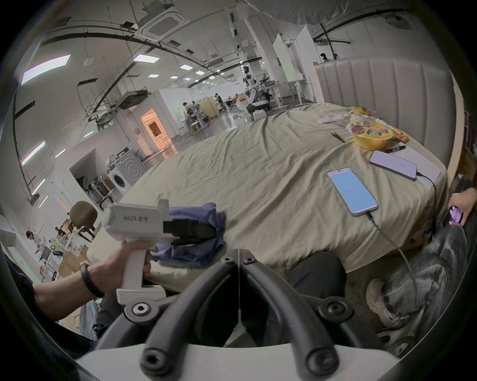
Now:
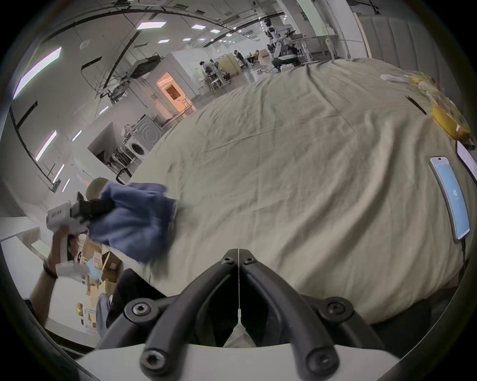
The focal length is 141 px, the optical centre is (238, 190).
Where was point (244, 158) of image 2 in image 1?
[209, 190]
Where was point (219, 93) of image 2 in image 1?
[197, 135]
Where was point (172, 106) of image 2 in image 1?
[153, 143]
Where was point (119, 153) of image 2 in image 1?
[98, 182]
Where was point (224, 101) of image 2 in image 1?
[200, 148]
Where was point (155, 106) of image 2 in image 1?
[137, 140]
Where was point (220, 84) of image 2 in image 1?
[199, 127]
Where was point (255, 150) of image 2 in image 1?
[216, 185]
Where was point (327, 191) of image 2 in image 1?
[249, 202]
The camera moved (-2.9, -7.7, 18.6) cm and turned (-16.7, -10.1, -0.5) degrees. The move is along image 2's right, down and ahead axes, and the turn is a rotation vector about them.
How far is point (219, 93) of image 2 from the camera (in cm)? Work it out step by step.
Same point in image 1: (197, 135)
Lens distortion: too large to triangulate
Depth ≈ 416.1 cm
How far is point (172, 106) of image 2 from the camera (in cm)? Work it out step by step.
Same point in image 1: (153, 143)
Lens distortion: too large to triangulate
Depth ≈ 618.8 cm
